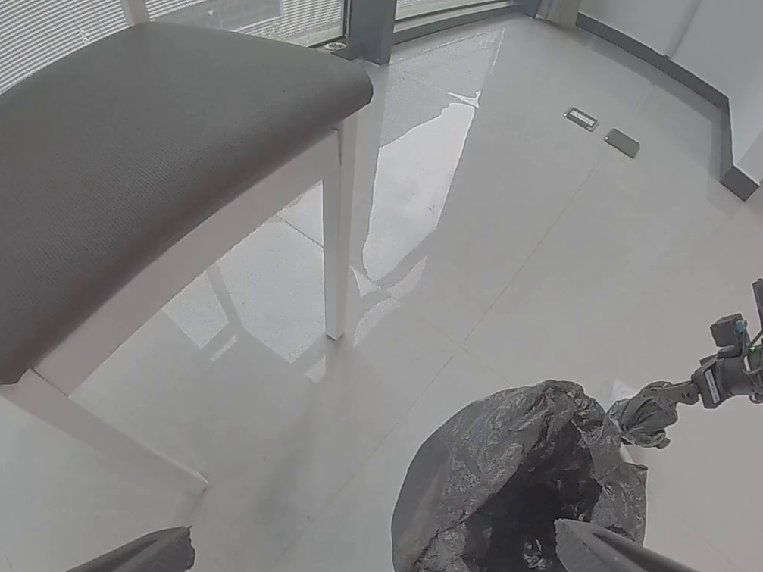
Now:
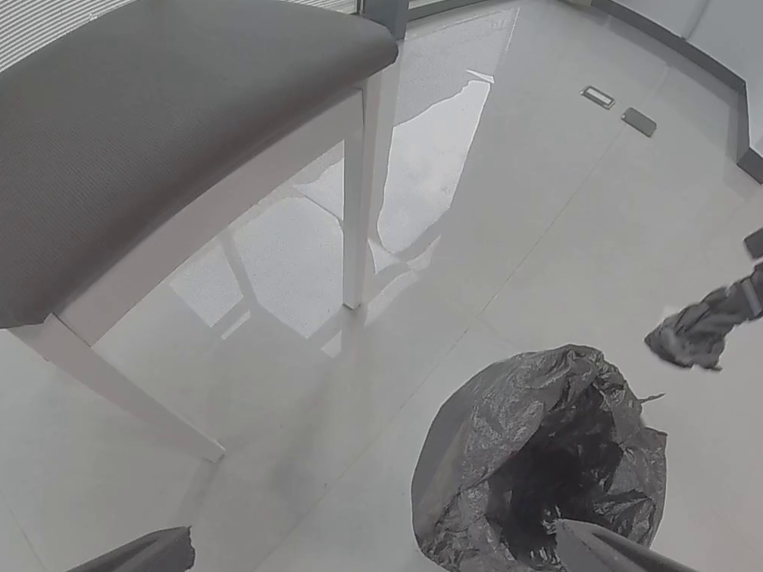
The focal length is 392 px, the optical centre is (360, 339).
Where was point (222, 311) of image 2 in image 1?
[210, 334]
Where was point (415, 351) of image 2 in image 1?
[398, 380]
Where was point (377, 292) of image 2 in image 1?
[359, 318]
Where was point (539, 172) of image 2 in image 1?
[523, 196]
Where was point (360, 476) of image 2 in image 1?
[342, 507]
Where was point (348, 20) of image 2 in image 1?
[324, 59]
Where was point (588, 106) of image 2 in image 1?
[571, 128]
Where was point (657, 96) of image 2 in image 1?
[640, 116]
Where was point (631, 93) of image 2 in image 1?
[614, 114]
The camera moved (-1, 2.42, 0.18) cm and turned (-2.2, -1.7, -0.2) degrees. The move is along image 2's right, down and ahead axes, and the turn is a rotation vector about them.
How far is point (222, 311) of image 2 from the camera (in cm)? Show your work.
Same point in image 1: (210, 334)
Lens distortion: small
Without the rotation = (210, 334) rotated by (2.2, 1.7, 0.2) degrees = (223, 319)
Disparity in y = 319 - 311 = 8 px, too small to triangulate
Depth by eye ≈ 65.3 cm
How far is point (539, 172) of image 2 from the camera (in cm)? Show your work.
Same point in image 1: (523, 196)
Lens distortion: too large to triangulate
Depth by eye ≈ 87.6 cm
